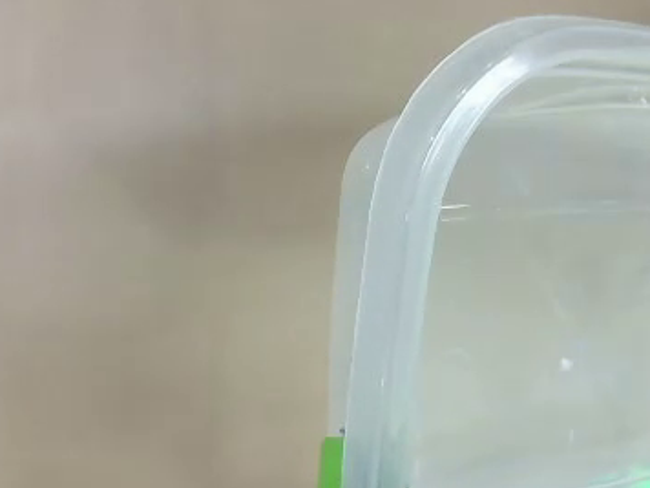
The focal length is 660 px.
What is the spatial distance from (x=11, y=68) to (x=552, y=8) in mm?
329

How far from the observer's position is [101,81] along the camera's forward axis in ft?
1.085

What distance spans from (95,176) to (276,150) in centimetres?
9.9

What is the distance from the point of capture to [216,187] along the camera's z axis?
0.357 metres

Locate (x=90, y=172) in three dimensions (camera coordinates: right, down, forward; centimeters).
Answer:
(-12.4, -4.0, 33.5)

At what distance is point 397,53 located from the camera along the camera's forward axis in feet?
1.234

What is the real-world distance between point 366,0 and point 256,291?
17.8 centimetres

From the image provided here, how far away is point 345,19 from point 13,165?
199 millimetres

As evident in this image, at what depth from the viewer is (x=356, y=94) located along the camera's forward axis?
14.64 inches

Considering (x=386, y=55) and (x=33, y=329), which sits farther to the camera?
(x=386, y=55)

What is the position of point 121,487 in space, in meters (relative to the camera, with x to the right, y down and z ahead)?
(-0.122, 0.142, 0.362)

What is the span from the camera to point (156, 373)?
1.181ft

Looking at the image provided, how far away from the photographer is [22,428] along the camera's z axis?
1.117 feet

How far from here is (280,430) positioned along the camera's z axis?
0.386 m

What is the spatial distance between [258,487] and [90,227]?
18.6 centimetres

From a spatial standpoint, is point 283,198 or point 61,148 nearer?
point 61,148

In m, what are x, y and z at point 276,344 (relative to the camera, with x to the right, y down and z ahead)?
(-0.028, 0.058, 0.378)

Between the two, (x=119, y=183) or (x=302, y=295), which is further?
(x=302, y=295)

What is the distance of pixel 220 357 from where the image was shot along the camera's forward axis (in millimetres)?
370

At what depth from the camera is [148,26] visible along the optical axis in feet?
1.095

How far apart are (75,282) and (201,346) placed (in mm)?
79
